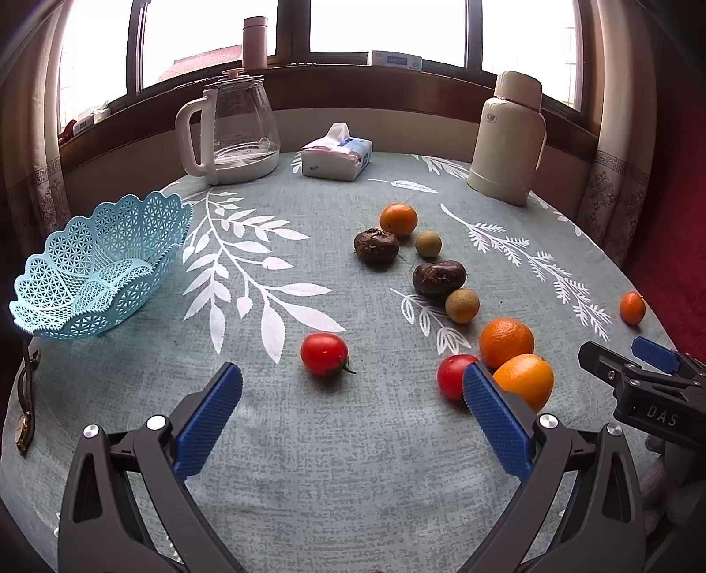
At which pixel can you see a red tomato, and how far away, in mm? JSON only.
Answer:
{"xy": [324, 354], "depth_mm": 147}

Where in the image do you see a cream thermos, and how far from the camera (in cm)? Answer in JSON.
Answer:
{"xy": [510, 139], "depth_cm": 34.4}

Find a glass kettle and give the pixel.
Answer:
(234, 128)

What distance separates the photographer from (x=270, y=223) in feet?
0.957

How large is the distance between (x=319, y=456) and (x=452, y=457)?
0.229 ft

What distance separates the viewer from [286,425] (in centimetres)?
12.9

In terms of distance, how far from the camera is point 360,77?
49.9cm

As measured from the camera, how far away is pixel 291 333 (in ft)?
0.594

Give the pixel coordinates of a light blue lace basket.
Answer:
[99,269]

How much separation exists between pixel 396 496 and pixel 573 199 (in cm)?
110.1

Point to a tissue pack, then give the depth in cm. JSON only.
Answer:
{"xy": [338, 152], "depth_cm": 38.5}

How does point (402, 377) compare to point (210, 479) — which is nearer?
point (210, 479)

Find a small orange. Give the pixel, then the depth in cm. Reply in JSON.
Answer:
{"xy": [398, 219], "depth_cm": 26.9}

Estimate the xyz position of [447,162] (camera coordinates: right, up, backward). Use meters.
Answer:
(0.216, 0.282, -0.530)

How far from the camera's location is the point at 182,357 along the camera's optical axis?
0.507 ft

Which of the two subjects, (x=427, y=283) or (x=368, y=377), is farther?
(x=427, y=283)

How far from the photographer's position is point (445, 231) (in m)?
0.300

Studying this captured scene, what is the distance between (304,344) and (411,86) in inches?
26.17

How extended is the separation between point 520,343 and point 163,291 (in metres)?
0.283

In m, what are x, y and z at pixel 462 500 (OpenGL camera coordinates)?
(0.056, -0.105, -0.096)

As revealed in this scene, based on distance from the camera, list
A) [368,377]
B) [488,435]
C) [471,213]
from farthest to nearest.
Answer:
[471,213], [368,377], [488,435]

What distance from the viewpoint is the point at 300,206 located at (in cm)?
32.0

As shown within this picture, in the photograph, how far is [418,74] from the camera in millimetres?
494
